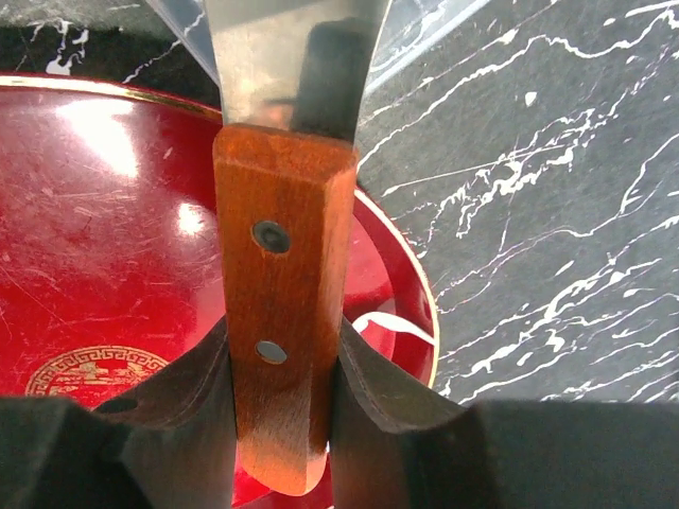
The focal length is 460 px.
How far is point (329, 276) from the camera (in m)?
0.087
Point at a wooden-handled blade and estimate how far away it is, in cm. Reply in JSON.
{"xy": [284, 172], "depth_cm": 7.8}
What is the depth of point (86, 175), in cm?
15.1
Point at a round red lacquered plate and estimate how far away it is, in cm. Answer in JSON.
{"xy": [32, 259], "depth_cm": 16.4}
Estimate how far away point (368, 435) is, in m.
0.066
